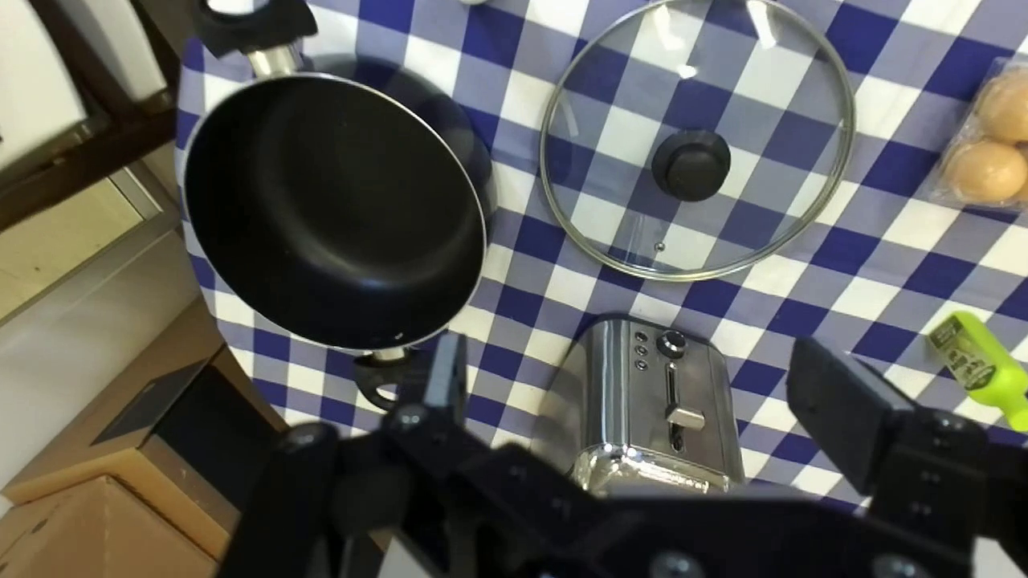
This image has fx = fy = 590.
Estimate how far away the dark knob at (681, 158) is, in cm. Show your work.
True size ≈ 5.9 cm
Endpoints: (657, 146), (724, 180)
Size in the image = √((724 − 657)² + (180 − 146)²) = 75 px
Distance = focal length × true size ÷ size in the image = 590 × 5.9 ÷ 75 = 46.4 cm
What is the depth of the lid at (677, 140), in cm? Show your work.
True size ≈ 25.0 cm
Endpoints: (540, 140), (851, 140)
Size in the image = 851 − 540 = 311 px
Distance = focal length × true size ÷ size in the image = 590 × 25.0 ÷ 311 = 47.4 cm
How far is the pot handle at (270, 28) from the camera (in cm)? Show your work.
True size ≈ 7.5 cm
Endpoints: (196, 28), (316, 28)
Size in the image = 316 − 196 = 120 px
Distance = focal length × true size ÷ size in the image = 590 × 7.5 ÷ 120 = 36.9 cm
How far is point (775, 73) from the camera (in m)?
0.455
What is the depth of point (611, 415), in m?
0.473
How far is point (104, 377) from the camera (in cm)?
122.4
